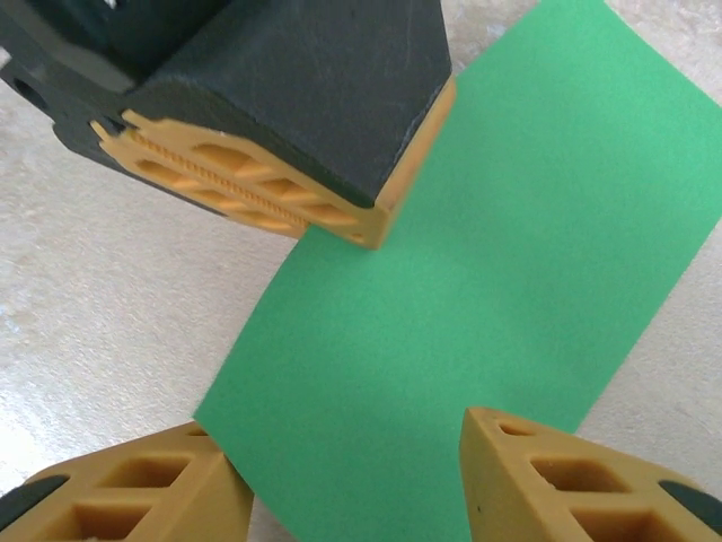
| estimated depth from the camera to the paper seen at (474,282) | 5.2 in. |
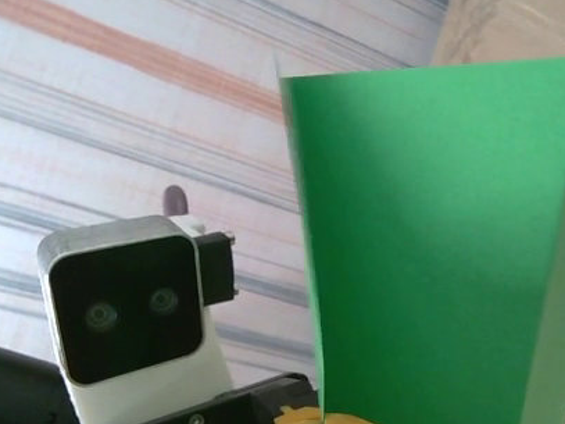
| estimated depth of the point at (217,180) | 26.9 in. |
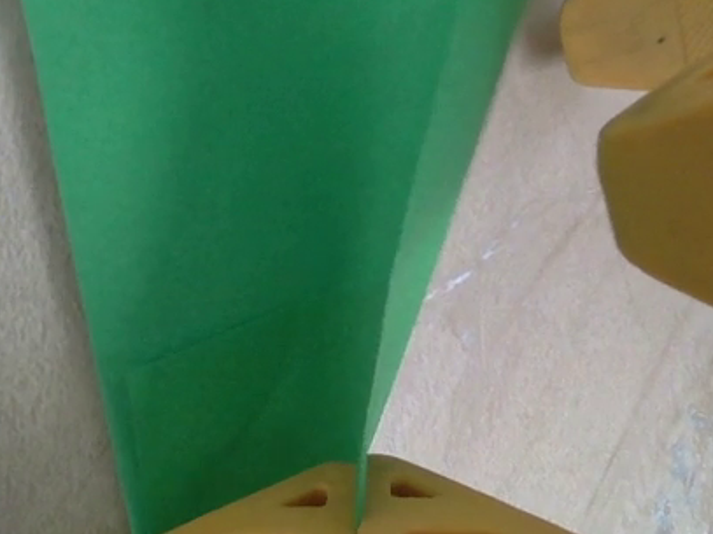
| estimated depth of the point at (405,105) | 4.3 in. |
